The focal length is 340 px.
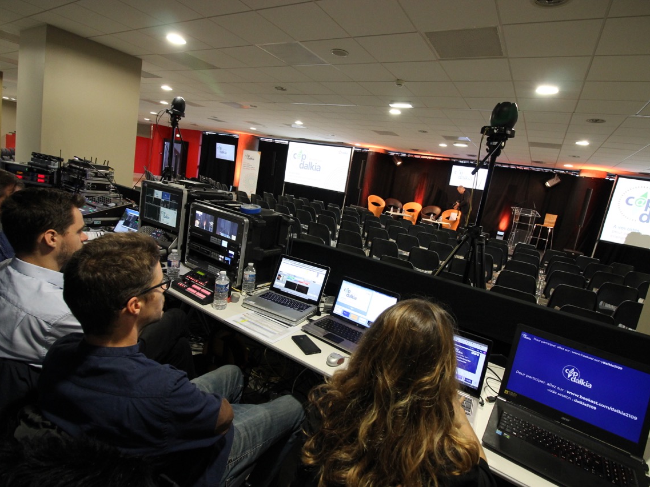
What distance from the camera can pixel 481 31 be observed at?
104 inches

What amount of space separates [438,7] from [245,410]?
9.34 feet

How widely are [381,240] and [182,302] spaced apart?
9.82ft

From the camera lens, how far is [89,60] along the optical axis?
4.64 m

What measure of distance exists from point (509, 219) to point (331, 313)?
1216 centimetres

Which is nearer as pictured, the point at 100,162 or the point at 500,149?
the point at 500,149

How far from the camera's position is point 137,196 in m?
3.99

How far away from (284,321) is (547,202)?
1253 cm

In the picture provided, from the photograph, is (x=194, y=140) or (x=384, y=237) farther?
(x=194, y=140)

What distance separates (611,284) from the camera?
3934mm

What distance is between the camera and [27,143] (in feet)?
15.0

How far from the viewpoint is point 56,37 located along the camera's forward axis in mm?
4318

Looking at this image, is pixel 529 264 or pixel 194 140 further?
pixel 194 140

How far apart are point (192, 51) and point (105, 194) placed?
2223 millimetres

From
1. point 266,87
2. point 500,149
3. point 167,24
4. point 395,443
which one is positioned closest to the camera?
point 395,443

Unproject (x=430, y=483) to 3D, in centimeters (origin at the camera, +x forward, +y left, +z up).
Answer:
(84, -27, -60)

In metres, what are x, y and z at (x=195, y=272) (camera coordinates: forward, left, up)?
(2.53, 0.97, -0.22)

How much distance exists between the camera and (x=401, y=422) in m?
0.88

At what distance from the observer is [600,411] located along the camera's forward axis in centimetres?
137

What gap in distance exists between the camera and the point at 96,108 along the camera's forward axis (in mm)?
4805

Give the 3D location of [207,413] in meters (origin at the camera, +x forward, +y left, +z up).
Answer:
(1.02, 0.36, -0.51)

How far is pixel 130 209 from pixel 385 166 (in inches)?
447

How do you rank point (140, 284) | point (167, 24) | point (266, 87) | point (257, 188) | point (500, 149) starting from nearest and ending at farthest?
point (140, 284) < point (500, 149) < point (167, 24) < point (266, 87) < point (257, 188)
